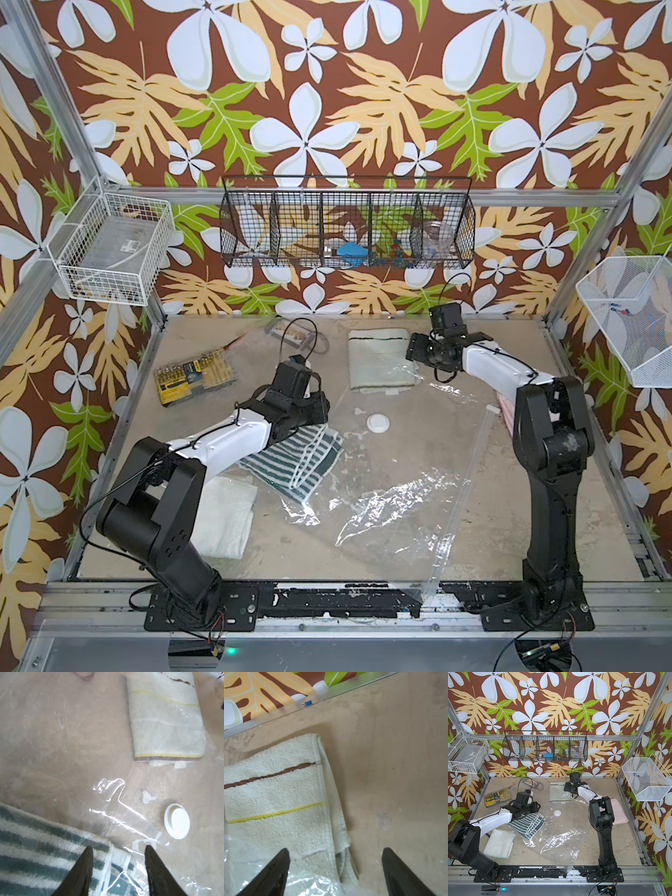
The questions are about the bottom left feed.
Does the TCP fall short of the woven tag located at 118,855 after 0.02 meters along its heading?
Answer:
Yes.
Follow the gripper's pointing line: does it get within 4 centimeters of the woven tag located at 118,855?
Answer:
No.
